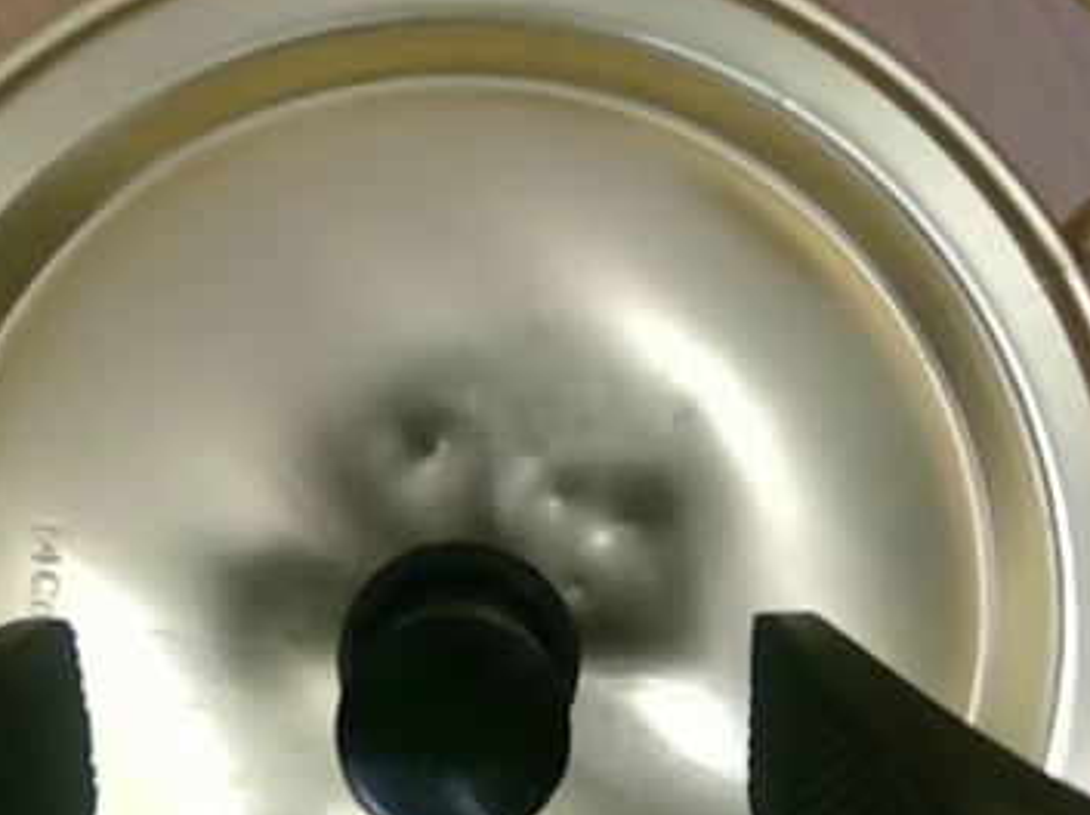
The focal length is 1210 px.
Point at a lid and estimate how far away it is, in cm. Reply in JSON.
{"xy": [467, 300], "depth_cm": 14.8}
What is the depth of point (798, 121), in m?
0.14
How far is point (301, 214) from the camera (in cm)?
14.7
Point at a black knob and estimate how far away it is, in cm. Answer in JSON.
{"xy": [455, 686], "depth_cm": 11.6}
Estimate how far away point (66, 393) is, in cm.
14.6
